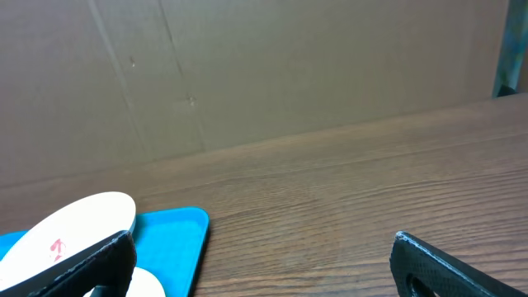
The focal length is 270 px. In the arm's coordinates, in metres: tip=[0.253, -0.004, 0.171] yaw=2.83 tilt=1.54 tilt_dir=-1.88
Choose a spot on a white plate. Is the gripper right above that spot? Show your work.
White plate: pixel (100, 214)
Going straight down, the gripper lands: below the image
Gap right in the image ≈ -0.312 m
Gap up in the image ≈ 0.277 m
Image right, in the arm's axes = (cos(yaw), sin(yaw)) = (cos(2.83), sin(2.83)) = (-0.952, 0.307)
Image up, in the arm's axes = (-sin(yaw), cos(yaw)) = (-0.307, -0.952)
Move = gap right * image right + gap up * image up = -0.312 * (-0.952, 0.307) + 0.277 * (-0.307, -0.952) = (0.212, -0.359) m
Target = tip + move = (0.253, -0.004) + (0.212, -0.359) = (0.465, -0.363) m
Distance to move = sqrt(0.212^2 + (-0.359)^2) = 0.417 m
Lined up (within 0.02 m)? 0.417 >= 0.02, so no
